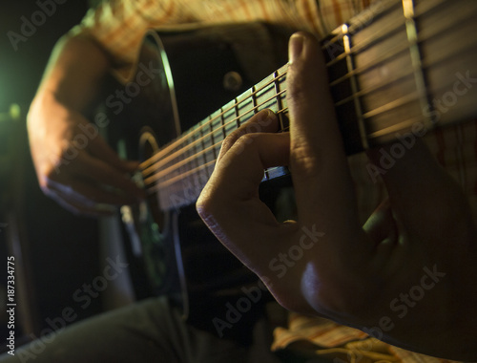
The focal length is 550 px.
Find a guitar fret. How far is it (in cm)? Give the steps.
Position in the image: (355, 89)
Opposite edges: (343, 25), (365, 149)
Size in pixels = sqrt((365 - 343)**2 + (149 - 25)**2) = 126 px
Actual size ~ 4.5 cm
Distance = focal length * actual size / size in pixels = 550 * 4.5 / 126 = 19.6 cm
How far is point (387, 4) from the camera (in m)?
0.19
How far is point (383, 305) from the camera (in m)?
0.21
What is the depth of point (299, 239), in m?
0.21
